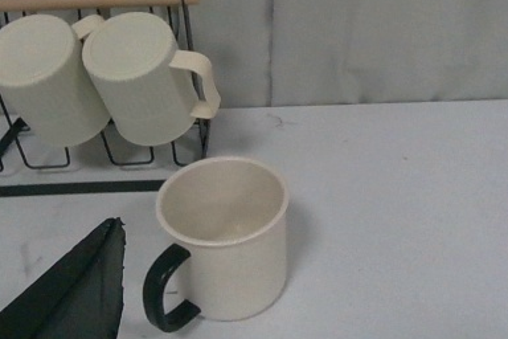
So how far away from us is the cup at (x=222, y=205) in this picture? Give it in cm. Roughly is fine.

Estimated at 44 centimetres.

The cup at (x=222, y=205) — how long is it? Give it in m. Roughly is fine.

0.12 metres.

